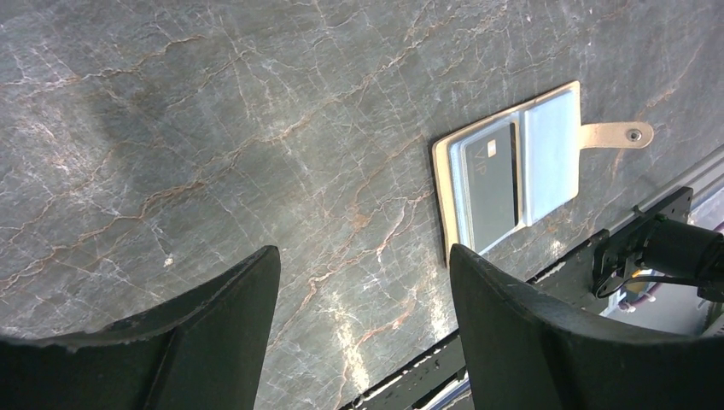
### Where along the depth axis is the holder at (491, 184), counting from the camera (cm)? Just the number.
26.4

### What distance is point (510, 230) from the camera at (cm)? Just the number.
29.4

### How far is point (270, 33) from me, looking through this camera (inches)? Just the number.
6.8

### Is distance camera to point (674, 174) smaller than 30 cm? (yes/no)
no

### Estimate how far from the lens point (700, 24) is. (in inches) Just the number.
14.8

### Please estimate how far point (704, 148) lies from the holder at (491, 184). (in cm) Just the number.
40.9

